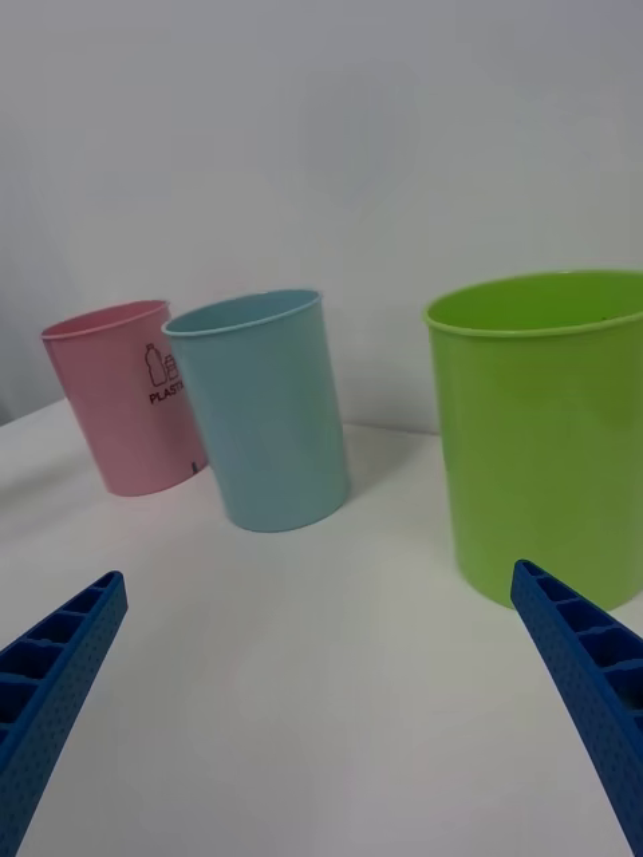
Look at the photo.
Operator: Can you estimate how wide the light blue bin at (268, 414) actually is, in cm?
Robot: Just about 14.0 cm.
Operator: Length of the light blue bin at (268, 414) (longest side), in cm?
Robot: It's 25.7 cm long.
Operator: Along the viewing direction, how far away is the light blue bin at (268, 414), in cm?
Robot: Roughly 47.5 cm.
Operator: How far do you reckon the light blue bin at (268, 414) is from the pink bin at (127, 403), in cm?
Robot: approx 22.7 cm
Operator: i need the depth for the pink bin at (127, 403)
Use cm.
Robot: Around 61.6 cm.
